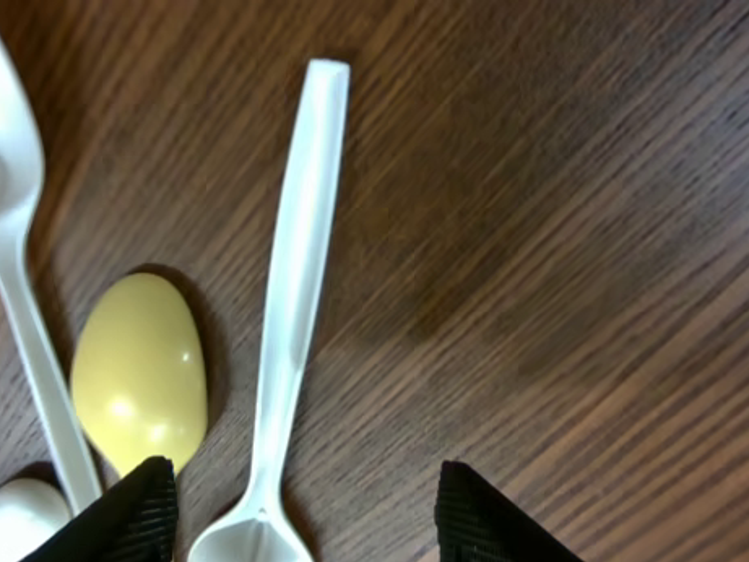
Which way is the yellow spoon from the fingertips, left or right, and how far? A rough figure will do.
Left 37 millimeters.
need to line the fingers up with the pale handle located at (70, 452), which way, left or right?
Left.
Estimate the camera's range to the yellow spoon. A rough figure will do.
118 millimeters.
